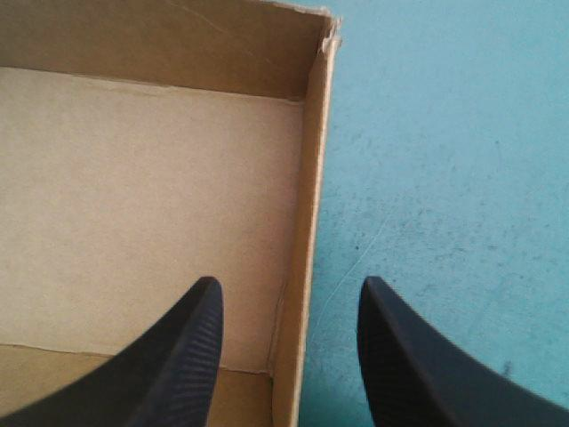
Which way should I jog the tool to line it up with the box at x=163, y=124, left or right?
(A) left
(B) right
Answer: (A) left
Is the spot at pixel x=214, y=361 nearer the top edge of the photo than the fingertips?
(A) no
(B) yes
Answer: (A) no
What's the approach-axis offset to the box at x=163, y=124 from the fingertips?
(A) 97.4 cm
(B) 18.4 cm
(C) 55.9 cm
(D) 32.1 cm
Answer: (B) 18.4 cm
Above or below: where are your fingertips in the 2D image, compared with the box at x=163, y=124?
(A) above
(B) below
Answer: (B) below
